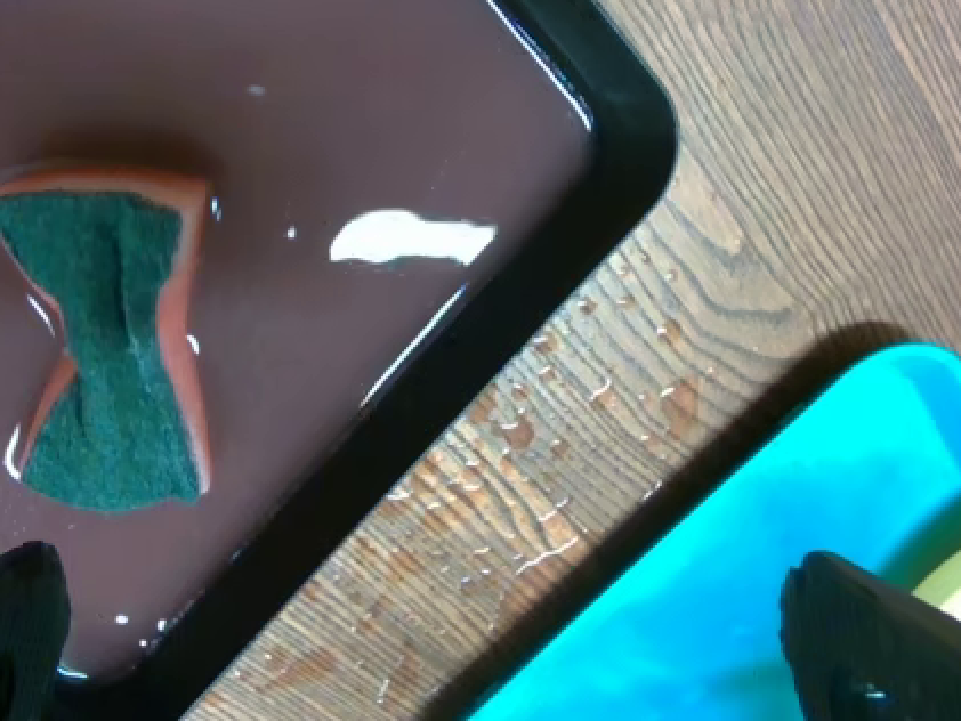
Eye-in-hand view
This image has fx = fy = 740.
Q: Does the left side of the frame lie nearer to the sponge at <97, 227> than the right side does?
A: yes
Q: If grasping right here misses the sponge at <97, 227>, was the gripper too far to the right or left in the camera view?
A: right
